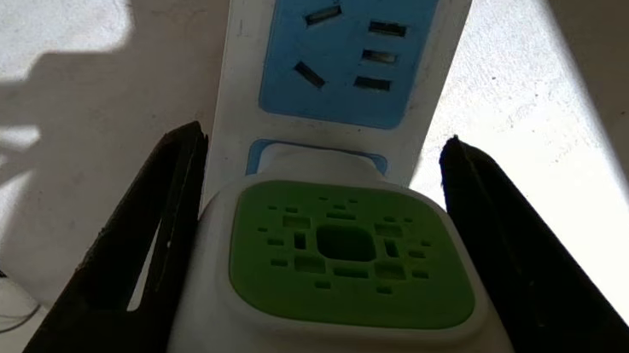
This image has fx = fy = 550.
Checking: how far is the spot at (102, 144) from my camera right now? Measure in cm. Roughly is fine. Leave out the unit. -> 18
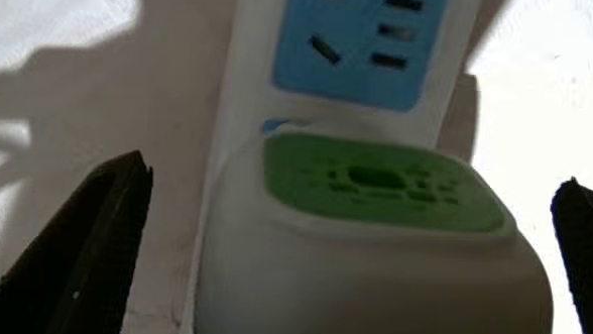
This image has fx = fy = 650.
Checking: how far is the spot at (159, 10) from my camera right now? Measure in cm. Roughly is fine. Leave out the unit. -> 18
